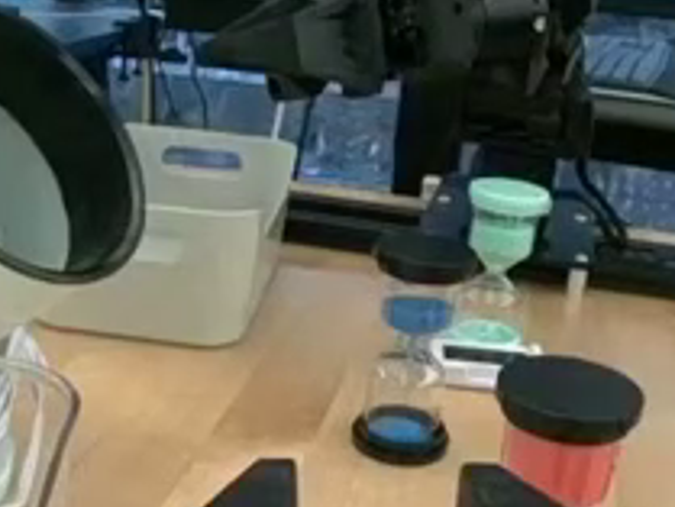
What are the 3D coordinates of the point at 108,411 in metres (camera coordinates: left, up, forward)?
(0.112, -0.077, 0.500)

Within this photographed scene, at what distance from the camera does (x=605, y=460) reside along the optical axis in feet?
1.072

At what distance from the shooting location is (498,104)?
0.706 meters

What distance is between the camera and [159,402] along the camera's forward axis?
0.517 metres

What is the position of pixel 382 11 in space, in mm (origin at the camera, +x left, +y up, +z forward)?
(-22, 123, 545)

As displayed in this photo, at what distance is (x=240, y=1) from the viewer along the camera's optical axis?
3.991 ft

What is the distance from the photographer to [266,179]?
0.729m

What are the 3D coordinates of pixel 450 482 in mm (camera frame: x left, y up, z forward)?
(-50, -104, 470)

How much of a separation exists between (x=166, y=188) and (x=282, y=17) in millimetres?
203

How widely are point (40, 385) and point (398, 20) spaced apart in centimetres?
25.6

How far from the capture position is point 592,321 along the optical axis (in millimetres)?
687

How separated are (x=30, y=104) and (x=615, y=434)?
25.0 centimetres

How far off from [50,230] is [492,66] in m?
0.333

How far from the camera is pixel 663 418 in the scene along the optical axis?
1.826 feet

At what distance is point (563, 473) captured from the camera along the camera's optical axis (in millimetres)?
325

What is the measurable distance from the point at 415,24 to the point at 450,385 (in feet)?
0.625

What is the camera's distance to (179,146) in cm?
74.2
